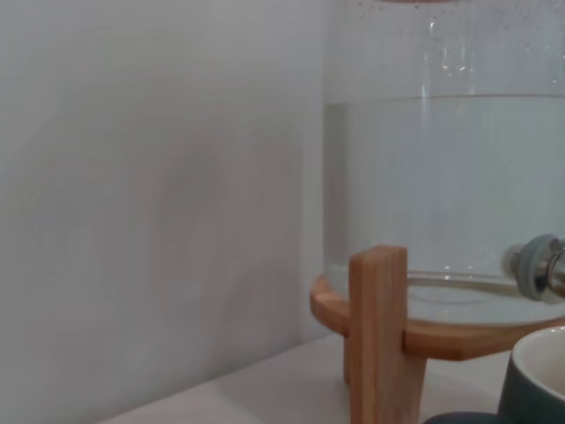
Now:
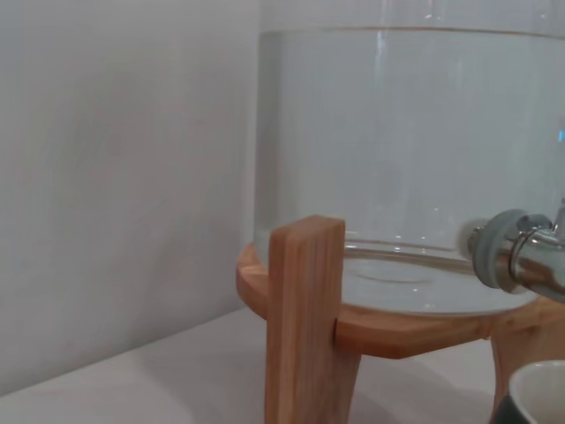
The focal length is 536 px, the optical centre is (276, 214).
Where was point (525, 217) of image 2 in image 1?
[555, 240]
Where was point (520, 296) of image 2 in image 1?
[558, 306]
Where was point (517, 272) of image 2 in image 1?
[554, 285]
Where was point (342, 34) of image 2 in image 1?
[394, 102]
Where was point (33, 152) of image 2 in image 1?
[134, 209]
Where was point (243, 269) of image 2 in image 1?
[317, 296]
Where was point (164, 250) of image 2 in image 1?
[235, 291]
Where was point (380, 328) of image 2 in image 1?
[441, 335]
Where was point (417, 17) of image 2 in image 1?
[454, 87]
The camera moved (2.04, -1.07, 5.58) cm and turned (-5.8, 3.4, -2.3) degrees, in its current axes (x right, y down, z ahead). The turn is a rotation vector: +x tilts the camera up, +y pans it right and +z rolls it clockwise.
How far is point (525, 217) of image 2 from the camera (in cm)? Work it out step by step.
In image 1: (555, 240)
Lens distortion: small
With the camera's turn undone = (555, 240) rotated by (5.8, -3.4, 2.3) degrees = (515, 196)
Disparity in y = 196 - 217 = -21 px
Pixels from centre = 196 - 214 = -18 px
Depth = (focal length * move down - pixels from centre * move ahead) / disparity = (536 * (-1.07) - (-18) * 5.58) / (-21) = (-573.52 - (-100.44)) / (-21) = -473.08 / (-21) = 22.5 cm
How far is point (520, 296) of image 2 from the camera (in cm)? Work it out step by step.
In image 1: (558, 306)
Lens distortion: small
With the camera's turn undone = (558, 306) rotated by (5.8, -3.4, 2.3) degrees = (513, 259)
Disparity in y = 259 - 296 = -37 px
Pixels from centre = 259 - 214 = 45 px
Depth = (focal length * move down - pixels from centre * move ahead) / disparity = (536 * (-1.07) - 45 * 5.58) / (-37) = (-573.52 - 251.1) / (-37) = -824.62 / (-37) = 22.3 cm
